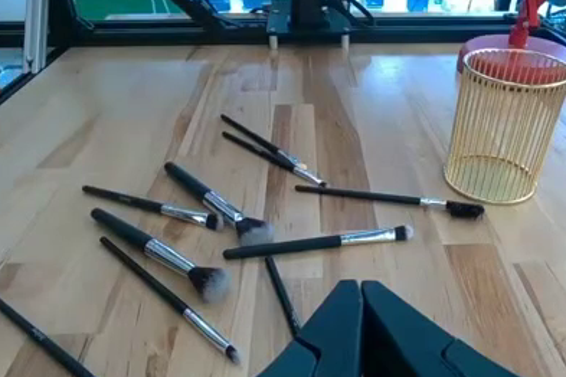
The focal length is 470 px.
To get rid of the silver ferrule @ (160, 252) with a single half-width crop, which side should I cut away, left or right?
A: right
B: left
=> B
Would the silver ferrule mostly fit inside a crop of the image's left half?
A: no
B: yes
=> B
